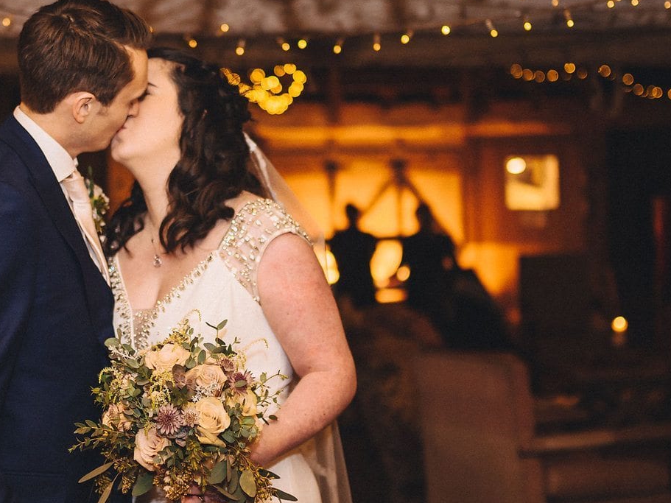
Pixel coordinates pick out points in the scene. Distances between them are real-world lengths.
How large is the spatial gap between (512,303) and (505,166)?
153 cm

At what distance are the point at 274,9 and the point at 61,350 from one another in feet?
9.62

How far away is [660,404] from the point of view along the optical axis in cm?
647

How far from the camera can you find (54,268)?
178cm

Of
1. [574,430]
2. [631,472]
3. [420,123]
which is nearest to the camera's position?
[631,472]

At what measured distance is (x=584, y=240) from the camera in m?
11.5

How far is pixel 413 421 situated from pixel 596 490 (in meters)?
1.43

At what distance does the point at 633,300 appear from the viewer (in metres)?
11.5

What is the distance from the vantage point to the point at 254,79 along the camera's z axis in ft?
21.0

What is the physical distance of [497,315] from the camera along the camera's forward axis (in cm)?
615

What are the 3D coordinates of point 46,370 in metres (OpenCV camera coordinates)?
(-0.53, 0.22, 1.79)

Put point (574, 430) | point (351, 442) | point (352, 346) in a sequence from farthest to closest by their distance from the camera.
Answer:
point (351, 442) > point (352, 346) > point (574, 430)

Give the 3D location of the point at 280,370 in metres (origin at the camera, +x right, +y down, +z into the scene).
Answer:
(-0.13, 0.26, 2.23)

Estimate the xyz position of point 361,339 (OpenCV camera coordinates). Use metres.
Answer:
(0.15, 0.55, 6.31)

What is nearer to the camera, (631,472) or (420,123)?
(631,472)

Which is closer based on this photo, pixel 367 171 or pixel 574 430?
pixel 574 430

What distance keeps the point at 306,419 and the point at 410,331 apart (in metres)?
4.38

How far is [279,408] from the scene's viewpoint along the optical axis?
6.81 feet

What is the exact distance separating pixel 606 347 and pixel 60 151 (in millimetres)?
6209

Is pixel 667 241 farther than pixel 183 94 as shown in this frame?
Yes

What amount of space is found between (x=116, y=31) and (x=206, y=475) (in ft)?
2.79

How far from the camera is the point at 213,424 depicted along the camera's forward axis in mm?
1722

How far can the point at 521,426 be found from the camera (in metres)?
4.26
